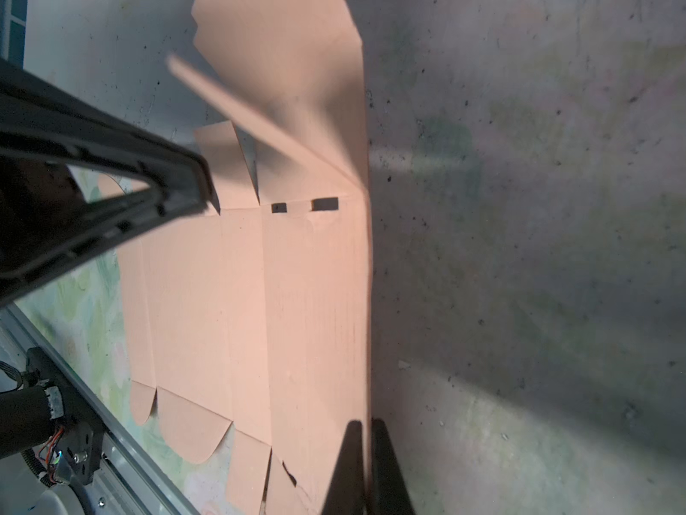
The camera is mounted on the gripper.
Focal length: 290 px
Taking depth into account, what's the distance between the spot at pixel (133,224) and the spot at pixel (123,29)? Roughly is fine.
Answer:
30 centimeters
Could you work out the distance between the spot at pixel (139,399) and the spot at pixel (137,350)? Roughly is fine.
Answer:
4 centimeters
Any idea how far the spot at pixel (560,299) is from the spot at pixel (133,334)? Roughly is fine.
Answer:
34 centimeters
